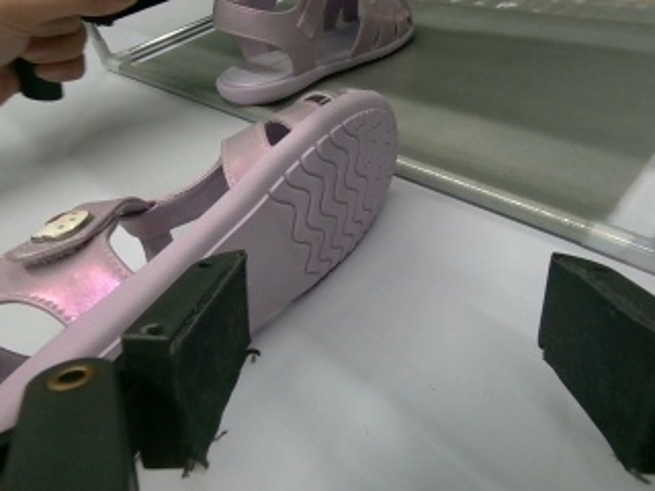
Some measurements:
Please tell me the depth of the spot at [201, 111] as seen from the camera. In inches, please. Roughly 13.3 in.
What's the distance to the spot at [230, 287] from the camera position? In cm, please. 8.9 cm, roughly.
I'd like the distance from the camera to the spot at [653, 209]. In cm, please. It's 18.0 cm away.
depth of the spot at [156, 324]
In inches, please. 2.8 in from the camera.
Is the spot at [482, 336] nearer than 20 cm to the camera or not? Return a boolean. true
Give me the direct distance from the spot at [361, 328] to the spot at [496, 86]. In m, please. I get 0.199 m.
